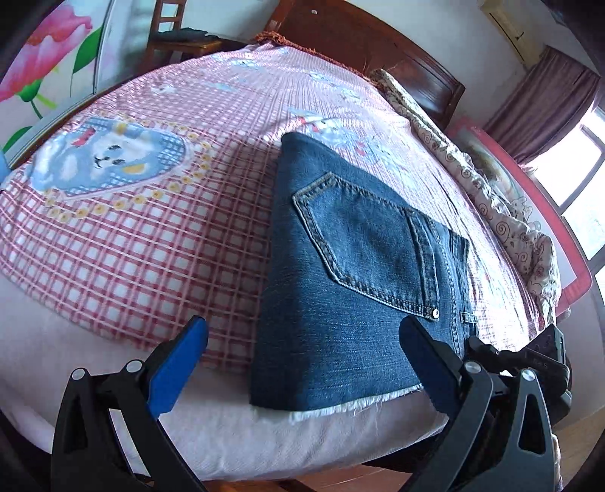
I want the one farther from the camera, the bed located at (125, 235) or the surface at (408, 407).
surface at (408, 407)

depth of the surface at (297, 77)
[millimetres] Roughly is fine. Number only.
604

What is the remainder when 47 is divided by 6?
The remainder is 5, because 6 times 7 is 42.

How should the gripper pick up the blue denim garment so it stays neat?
Grip the folded layers together

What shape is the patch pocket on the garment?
It is a five-sided pocket with a pointed bottom.

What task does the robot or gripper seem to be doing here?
It seems to be folding or handling a piece of clothing on a bed.

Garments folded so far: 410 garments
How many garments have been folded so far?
410 garments

